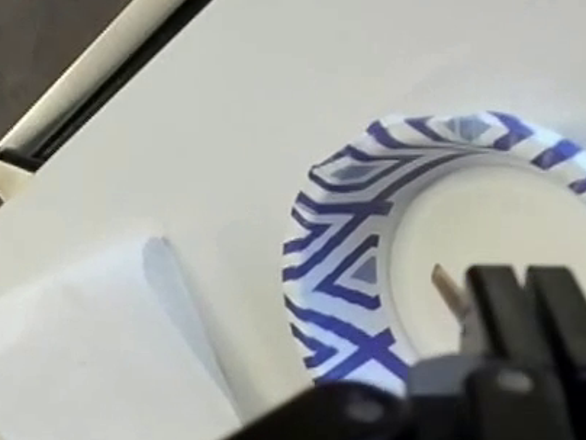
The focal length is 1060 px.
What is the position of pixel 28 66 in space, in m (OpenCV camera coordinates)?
(-0.415, -0.242, 1.691)

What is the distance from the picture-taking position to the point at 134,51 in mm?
505

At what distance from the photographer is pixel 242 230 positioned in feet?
1.473

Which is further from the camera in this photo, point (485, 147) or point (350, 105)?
point (350, 105)

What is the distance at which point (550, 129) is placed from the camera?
1.172ft

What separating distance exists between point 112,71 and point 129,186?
71 millimetres

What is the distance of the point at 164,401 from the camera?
49.9cm

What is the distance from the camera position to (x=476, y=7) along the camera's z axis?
0.358 metres

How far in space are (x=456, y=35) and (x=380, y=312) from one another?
0.112 m

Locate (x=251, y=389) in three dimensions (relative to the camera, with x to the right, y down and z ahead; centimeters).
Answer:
(-1.8, 7.6, 47.6)

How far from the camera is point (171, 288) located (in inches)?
18.57

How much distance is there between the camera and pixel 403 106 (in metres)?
0.386

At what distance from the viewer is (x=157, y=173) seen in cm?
46.5

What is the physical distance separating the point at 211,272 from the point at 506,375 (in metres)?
0.345

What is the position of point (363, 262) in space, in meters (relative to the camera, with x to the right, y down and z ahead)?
(0.027, 0.016, 0.405)

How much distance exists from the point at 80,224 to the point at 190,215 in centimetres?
6.9

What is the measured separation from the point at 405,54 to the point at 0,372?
0.289 m

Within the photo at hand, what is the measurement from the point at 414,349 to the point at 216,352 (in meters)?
0.107

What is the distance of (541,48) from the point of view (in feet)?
1.147
